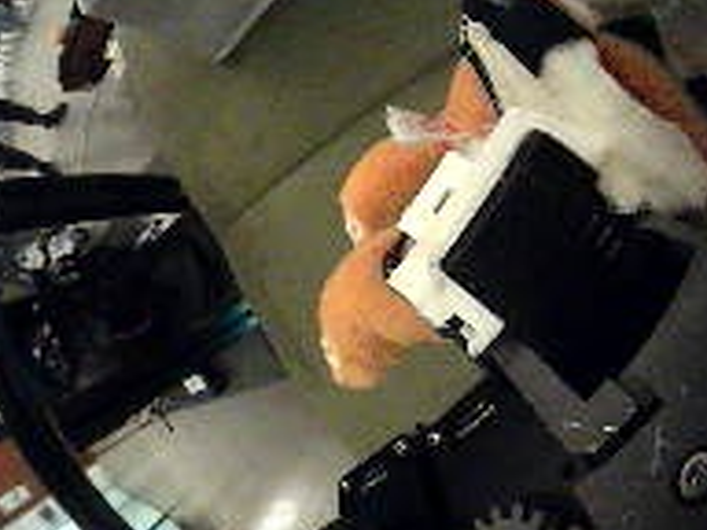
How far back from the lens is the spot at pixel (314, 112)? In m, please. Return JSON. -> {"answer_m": 0.250}
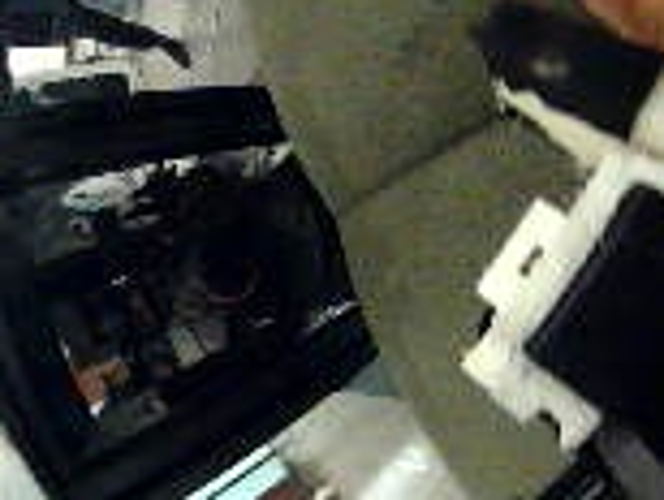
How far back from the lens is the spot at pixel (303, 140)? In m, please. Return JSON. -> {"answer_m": 0.223}
